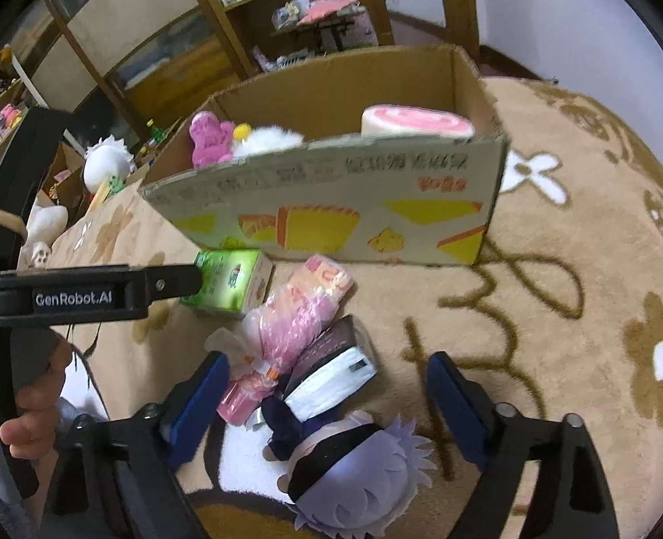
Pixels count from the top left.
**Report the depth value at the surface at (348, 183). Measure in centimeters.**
around 13.2cm

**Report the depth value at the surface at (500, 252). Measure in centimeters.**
around 17.1cm

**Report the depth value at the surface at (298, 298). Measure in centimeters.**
around 17.9cm

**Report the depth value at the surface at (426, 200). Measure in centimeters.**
around 13.1cm

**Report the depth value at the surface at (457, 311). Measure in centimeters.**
around 16.7cm

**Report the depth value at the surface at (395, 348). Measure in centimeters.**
around 16.8cm

